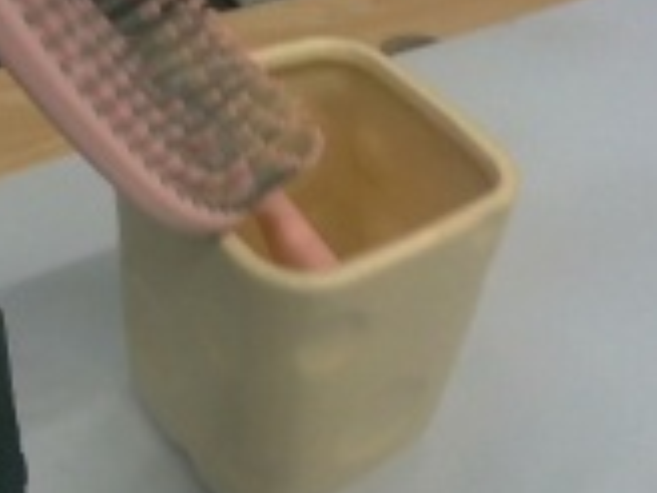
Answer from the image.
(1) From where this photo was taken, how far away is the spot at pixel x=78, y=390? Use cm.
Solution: 28.6 centimeters
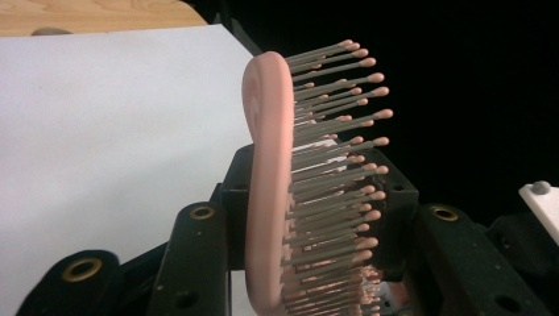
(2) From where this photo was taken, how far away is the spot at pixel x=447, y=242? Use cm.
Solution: 6.2 centimeters
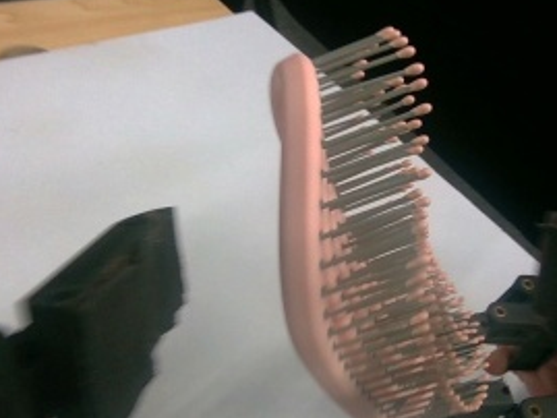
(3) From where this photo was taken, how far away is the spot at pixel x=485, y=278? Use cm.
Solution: 38.7 centimeters
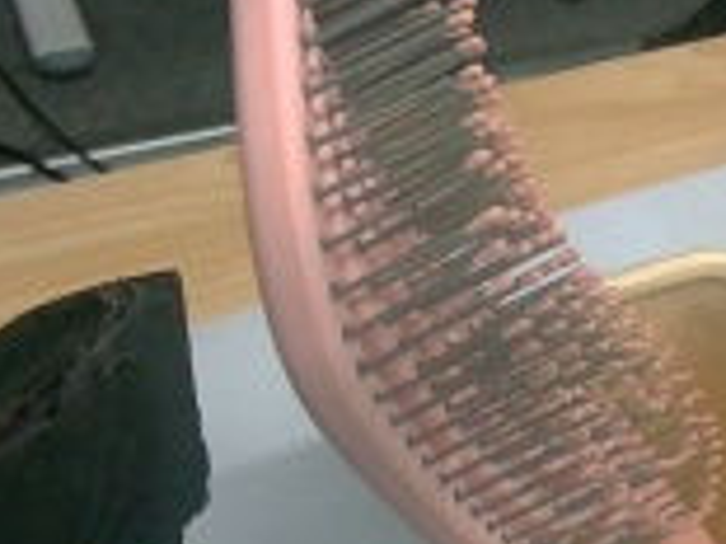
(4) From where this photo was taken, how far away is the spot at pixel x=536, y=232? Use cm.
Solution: 11.7 centimeters
